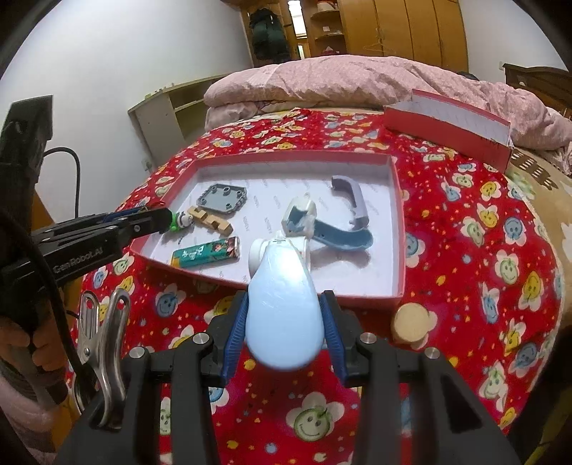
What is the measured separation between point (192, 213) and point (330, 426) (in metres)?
0.26

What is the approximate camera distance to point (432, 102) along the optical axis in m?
0.37

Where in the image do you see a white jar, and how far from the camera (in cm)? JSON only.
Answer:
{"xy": [275, 250], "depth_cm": 13.2}

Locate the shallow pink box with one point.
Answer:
(397, 229)

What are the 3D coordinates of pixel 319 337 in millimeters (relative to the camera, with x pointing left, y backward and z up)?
(-16, -98, -46)

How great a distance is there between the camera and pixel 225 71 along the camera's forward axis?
6.519ft

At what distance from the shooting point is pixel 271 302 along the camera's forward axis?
0.364 ft

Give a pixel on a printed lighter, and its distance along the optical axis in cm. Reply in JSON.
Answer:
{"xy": [205, 251], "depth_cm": 21.4}

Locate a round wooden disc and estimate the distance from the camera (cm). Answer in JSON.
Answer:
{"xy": [411, 322], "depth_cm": 13.6}

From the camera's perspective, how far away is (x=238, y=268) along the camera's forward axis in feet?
0.68

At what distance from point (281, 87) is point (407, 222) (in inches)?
27.76

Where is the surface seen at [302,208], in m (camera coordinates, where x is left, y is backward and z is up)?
(-0.014, -0.182, 0.027)

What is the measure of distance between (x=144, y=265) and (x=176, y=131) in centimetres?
131.5

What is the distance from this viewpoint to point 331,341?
8.5 cm

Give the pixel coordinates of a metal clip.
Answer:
(102,343)

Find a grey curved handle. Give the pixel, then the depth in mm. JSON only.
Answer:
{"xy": [356, 196], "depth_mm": 211}

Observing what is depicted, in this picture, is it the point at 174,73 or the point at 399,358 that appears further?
the point at 174,73

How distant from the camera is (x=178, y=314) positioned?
0.622 ft

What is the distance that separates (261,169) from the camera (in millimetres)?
291

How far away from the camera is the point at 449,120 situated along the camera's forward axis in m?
0.35

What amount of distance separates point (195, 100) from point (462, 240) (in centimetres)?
179.2

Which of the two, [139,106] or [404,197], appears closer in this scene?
[404,197]

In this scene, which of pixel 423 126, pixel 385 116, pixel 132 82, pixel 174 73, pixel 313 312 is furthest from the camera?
pixel 174 73
